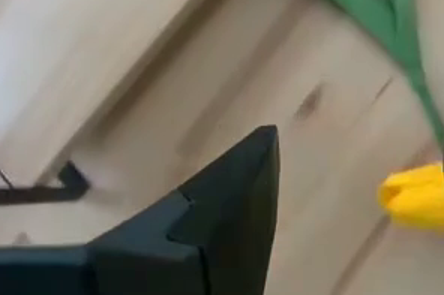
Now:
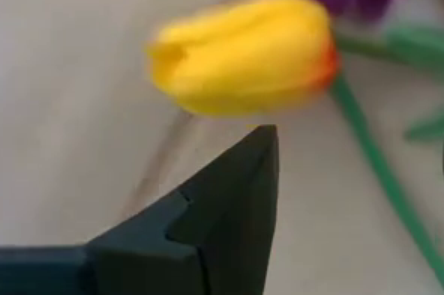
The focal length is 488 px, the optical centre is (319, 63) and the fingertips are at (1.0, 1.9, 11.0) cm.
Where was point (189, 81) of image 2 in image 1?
[402, 207]
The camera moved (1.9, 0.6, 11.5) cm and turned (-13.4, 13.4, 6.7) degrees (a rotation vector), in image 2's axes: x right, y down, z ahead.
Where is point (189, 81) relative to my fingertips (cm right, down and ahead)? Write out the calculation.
Match in image 1: (402, 207)
Lens distortion: small
Corrected for the turn = (402, 207) rotated by (13.4, -13.4, -6.7) degrees = (295, 84)
Parallax in x = 295 - 189 = 106 px
Pixels from centre = 295 - 319 = -24 px
Depth = (focal length × move right - pixels from centre × move ahead) / parallax = (488 × 1.9 - (-24) × 11.5) / 106 = (927.2 - (-276)) / 106 = 1203.2 / 106 = 11.4 cm
Right of the camera = (x - centre x) × depth / focal length = (189 - 319) × 11.4 / 488 = -3.0 cm
Down from the camera = (y - centre y) × depth / focal length = (81 - 63) × 11.4 / 488 = 0.4 cm
From the fingertips = (right, down, depth) - fingertips = (-3.0, 0.4, 11.4) - (1.0, 1.9, 11.0) = (-4.0, -1.5, 0.4) cm
Between the fingers? maybe
